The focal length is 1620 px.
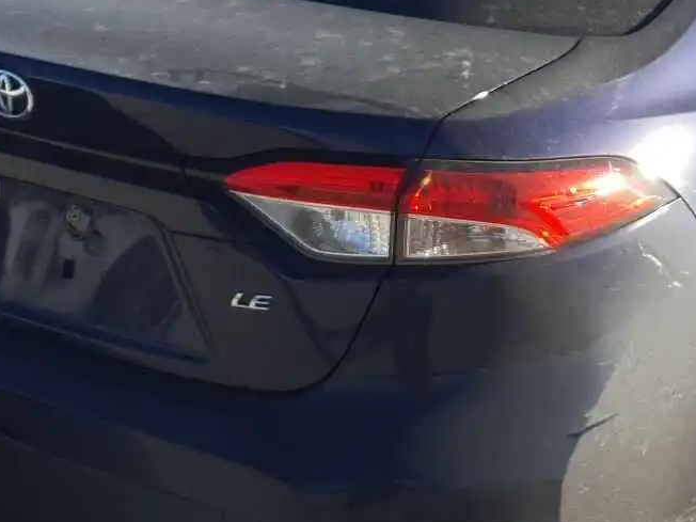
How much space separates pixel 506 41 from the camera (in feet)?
9.01

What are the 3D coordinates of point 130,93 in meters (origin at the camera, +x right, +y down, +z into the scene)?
(-0.33, -0.26, 2.56)

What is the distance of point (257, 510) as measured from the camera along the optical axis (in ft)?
8.21

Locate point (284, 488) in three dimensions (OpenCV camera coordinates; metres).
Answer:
(-0.09, 0.34, 2.47)

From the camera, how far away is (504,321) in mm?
2429

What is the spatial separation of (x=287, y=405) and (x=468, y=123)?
0.51 m

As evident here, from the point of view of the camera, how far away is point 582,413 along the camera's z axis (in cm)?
247

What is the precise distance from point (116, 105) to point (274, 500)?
2.15 ft

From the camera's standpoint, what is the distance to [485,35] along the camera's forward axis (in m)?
2.77

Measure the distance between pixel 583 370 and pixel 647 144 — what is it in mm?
386

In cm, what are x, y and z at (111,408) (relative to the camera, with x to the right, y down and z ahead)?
(-37, 23, 261)

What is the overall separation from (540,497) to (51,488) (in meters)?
0.80

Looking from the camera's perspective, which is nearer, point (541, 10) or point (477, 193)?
point (477, 193)

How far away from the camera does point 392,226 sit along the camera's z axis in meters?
2.42

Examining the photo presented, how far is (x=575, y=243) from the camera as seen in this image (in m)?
2.46

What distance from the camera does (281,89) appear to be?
8.30 feet

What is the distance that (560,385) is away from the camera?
2.45m

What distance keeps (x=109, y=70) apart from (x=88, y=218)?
24cm

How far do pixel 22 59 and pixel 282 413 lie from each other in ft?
2.39
